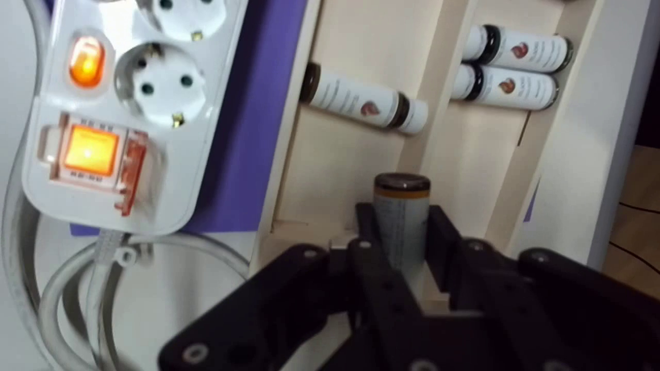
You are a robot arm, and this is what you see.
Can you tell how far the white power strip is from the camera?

6.9 inches.

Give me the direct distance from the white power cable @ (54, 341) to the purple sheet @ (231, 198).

roughly 4.9 inches

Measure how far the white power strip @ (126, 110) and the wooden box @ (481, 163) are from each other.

About 9.0 inches, straight-line.

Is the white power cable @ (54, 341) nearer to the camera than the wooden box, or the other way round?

The white power cable is nearer the lens.

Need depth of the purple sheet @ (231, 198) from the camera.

I'd estimate 9.4 inches.

